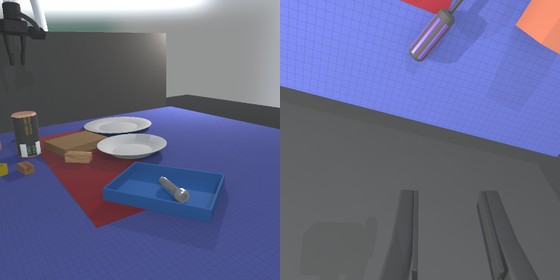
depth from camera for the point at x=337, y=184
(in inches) 12.3 inches.
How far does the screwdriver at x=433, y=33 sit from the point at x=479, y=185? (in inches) 9.2 inches.
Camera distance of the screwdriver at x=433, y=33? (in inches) 11.5 inches.
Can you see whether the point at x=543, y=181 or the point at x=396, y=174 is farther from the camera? The point at x=543, y=181.
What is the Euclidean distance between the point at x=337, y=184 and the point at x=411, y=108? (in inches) 5.9 inches.
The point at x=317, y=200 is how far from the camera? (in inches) 11.3 inches.
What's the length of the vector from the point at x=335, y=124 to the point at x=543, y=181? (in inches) 14.8 inches.
